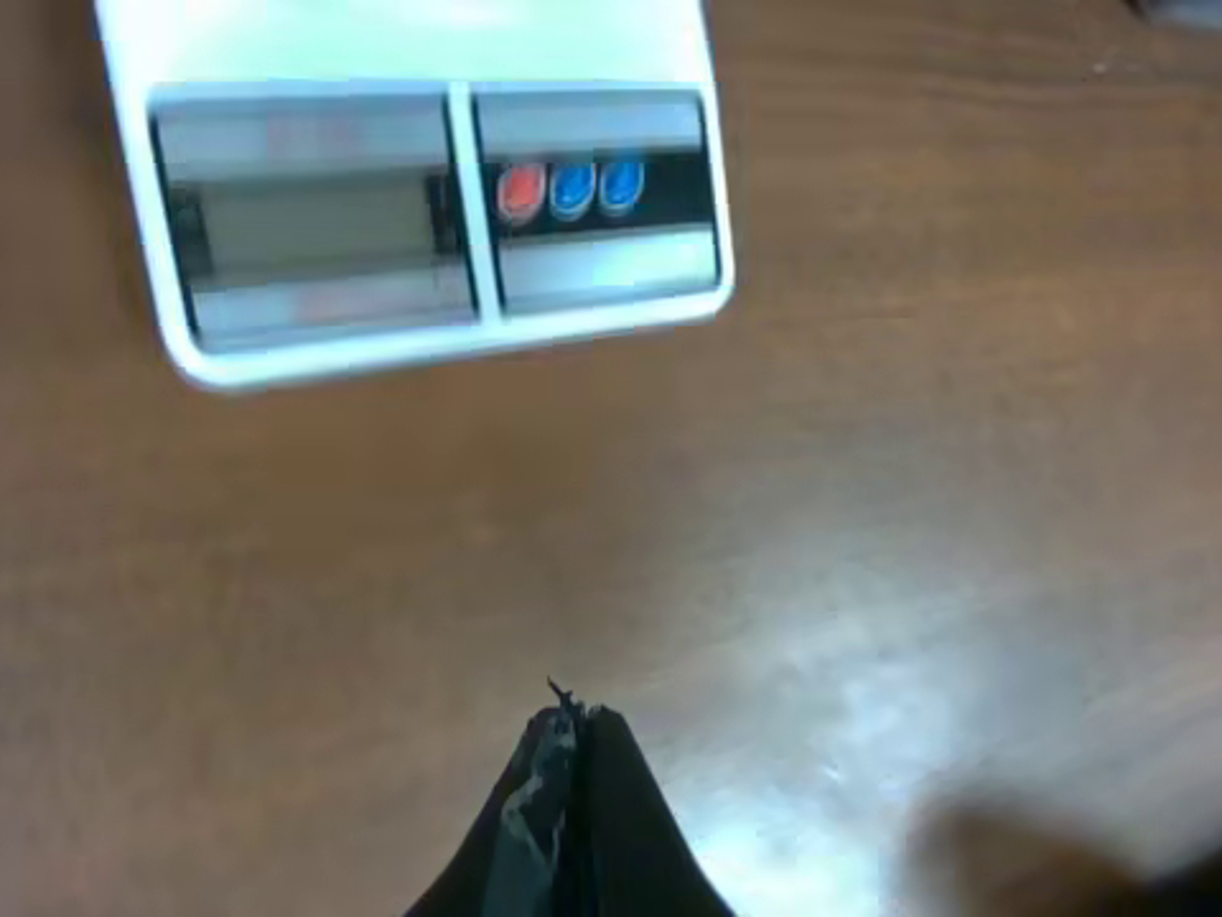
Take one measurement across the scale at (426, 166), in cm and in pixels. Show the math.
True span ≈ 15.1 cm
Edge pixels: (134, 198), (718, 133)
Span in pixels = √((718 - 134)² + (198 - 133)²) = 588 px
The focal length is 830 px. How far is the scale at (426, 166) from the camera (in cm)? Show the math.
Distance = focal length · true span / span in pixels = 830 · 15.1 / 588 = 21.3 cm
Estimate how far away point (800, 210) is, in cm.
27.0
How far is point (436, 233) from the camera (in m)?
0.207
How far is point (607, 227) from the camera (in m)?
0.225
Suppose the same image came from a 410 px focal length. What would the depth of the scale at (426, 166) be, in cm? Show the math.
Distance = focal length · true span / span in pixels = 410 · 15.1 / 588 = 10.5 cm
